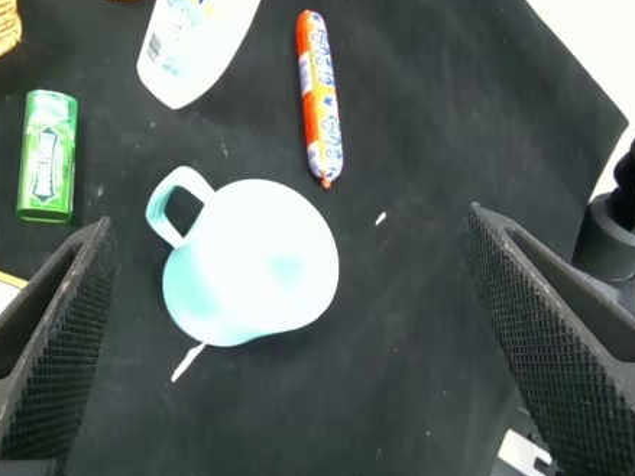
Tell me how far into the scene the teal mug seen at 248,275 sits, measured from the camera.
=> 0.221 metres
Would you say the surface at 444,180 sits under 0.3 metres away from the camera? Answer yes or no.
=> no
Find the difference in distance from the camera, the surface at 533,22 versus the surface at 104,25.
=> 0.358 metres
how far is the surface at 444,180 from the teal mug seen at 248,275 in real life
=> 0.301 metres
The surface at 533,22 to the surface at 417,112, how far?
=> 0.325 metres
